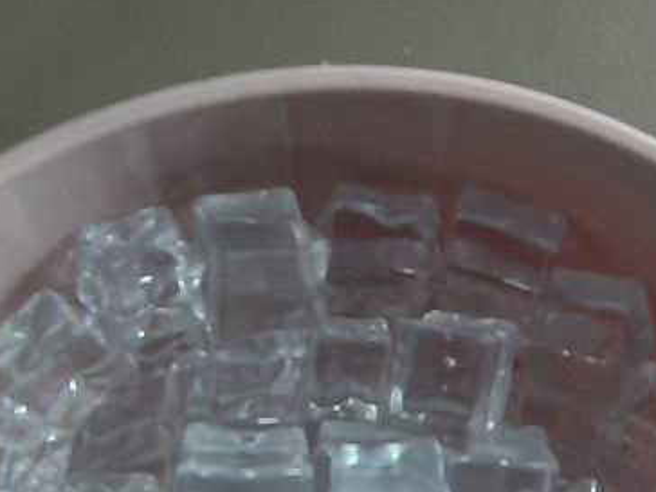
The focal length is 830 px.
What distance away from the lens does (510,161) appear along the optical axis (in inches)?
5.65

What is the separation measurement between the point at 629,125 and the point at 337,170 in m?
0.097

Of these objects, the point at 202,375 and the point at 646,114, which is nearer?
the point at 202,375

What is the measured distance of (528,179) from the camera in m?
0.149

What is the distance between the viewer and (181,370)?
6.66 inches

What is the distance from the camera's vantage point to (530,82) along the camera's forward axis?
21.7cm

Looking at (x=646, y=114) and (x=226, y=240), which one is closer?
(x=226, y=240)

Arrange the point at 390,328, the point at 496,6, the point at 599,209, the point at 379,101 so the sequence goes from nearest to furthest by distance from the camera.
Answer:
the point at 379,101
the point at 599,209
the point at 390,328
the point at 496,6

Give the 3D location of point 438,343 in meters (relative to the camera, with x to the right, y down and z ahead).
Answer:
(0.022, 0.020, 0.168)

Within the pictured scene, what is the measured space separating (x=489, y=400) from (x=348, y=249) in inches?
1.66

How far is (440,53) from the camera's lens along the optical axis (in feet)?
0.711

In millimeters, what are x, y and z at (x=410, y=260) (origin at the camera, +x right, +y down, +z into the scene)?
(17, 3, 171)

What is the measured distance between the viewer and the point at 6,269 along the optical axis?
0.503 feet

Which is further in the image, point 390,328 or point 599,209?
point 390,328

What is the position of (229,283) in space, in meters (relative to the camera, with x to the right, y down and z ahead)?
(-0.019, 0.007, 0.167)

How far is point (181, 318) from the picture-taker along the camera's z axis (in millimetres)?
168

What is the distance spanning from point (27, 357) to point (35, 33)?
91 mm

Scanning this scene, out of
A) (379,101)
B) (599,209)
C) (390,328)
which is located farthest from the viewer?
(390,328)

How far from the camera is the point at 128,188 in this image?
0.151 meters

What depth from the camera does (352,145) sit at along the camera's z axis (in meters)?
0.149

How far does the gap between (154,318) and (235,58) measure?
0.080m

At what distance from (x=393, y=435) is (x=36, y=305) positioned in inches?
2.86

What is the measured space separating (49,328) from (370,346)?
61 millimetres
